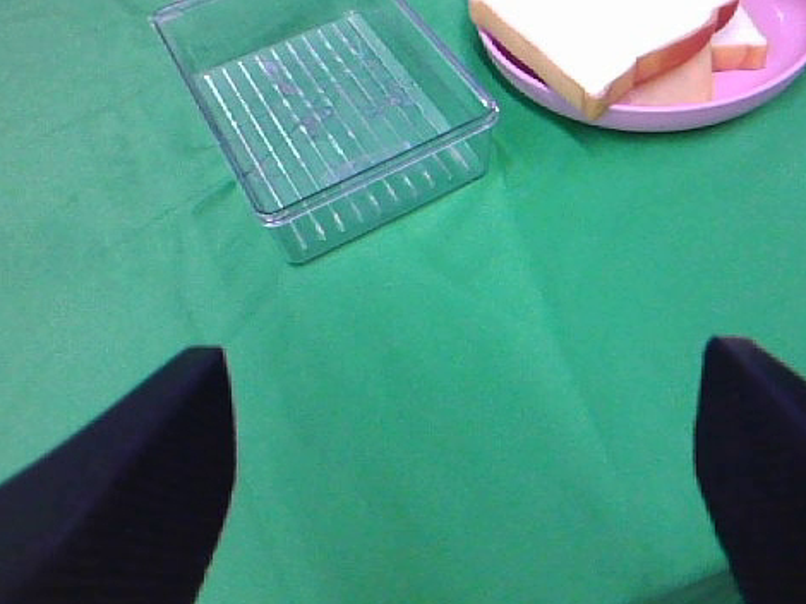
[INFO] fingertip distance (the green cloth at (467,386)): 27.4 centimeters.
